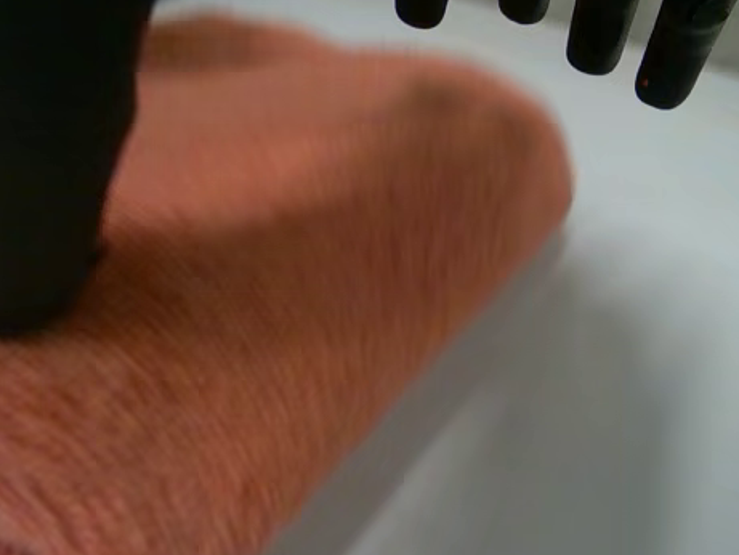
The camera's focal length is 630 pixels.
the surface at (571,440) distance from the surface at (622,464) ... 1.3 centimeters
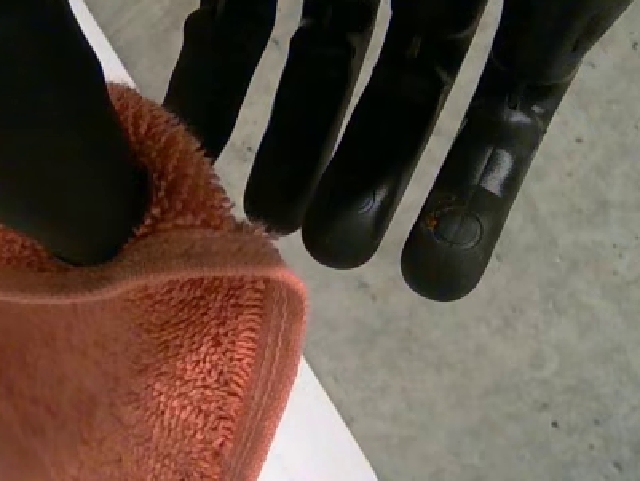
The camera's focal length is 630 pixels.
the surface at (532,453) distance from the surface at (580,202) ... 27.5 centimeters
